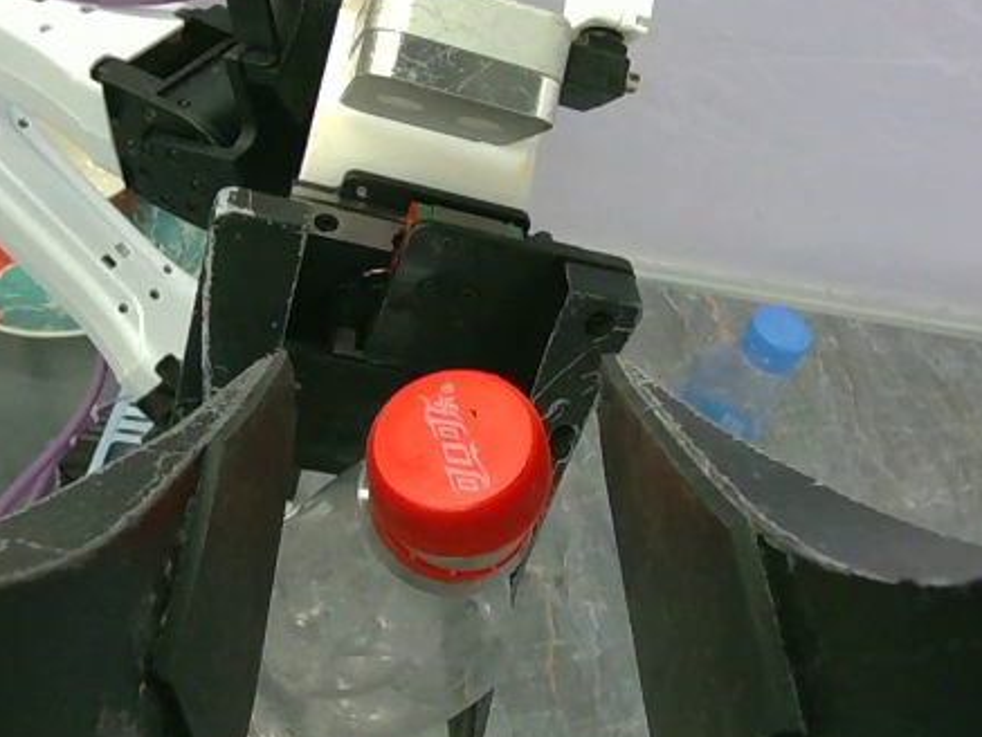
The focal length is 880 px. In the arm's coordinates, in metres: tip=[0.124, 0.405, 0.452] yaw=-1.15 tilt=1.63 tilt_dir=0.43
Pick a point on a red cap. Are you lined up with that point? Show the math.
Red cap: at (459, 463)
Where the gripper would land if it went straight down: below the picture
Offset right in the picture ≈ 0.001 m
Offset up in the picture ≈ -0.017 m (measured parallel to the ground, though from here the point appears above the landing spot)
Picture right, in the arm's axes = (cos(yaw), sin(yaw)) = (cos(-1.15), sin(-1.15)) = (0.408, -0.913)
Picture up, in the arm's axes = (-sin(yaw), cos(yaw)) = (0.913, 0.408)
Move = offset right * picture right + offset up * picture up = 0.001 * (0.408, -0.913) + (-0.017) * (0.913, 0.408) = (-0.015, -0.008) m
Target = tip + move = (0.124, 0.405) + (-0.015, -0.008) = (0.109, 0.397) m
Length of the move = sqrt((-0.015)^2 + (-0.008)^2) = 0.017 m
Lined up (within 0.02 m)? 0.017 < 0.02, so yes
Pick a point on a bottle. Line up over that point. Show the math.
Bottle: at (735, 383)
Where the gripper would land if it went straight down: below the picture
Offset right in the picture ≈ 0.199 m
Offset up in the picture ≈ 0.197 m
Picture right, in the arm's axes = (cos(yaw), sin(yaw)) = (cos(-1.15), sin(-1.15)) = (0.408, -0.913)
Picture up, in the arm's axes = (-sin(yaw), cos(yaw)) = (0.913, 0.408)
Move = offset right * picture right + offset up * picture up = 0.199 * (0.408, -0.913) + 0.197 * (0.913, 0.408) = (0.261, -0.101) m
Target = tip + move = (0.124, 0.405) + (0.261, -0.101) = (0.385, 0.304) m
Length of the move = sqrt(0.261^2 + (-0.101)^2) = 0.280 m
Lined up before moving (within 0.02 m)? 0.280 >= 0.02, so no
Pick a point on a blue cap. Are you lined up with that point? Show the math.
Blue cap: at (774, 338)
Where the gripper would land if it went straight down: below the picture
Offset right in the picture ≈ 0.203 m
Offset up in the picture ≈ 0.197 m
Picture right, in the arm's axes = (cos(yaw), sin(yaw)) = (cos(-1.15), sin(-1.15)) = (0.408, -0.913)
Picture up, in the arm's axes = (-sin(yaw), cos(yaw)) = (0.913, 0.408)
Move = offset right * picture right + offset up * picture up = 0.203 * (0.408, -0.913) + 0.197 * (0.913, 0.408) = (0.263, -0.105) m
Target = tip + move = (0.124, 0.405) + (0.263, -0.105) = (0.387, 0.300) m
Length of the move = sqrt(0.263^2 + (-0.105)^2) = 0.283 m
Lined up (within 0.02 m)? 0.283 >= 0.02, so no
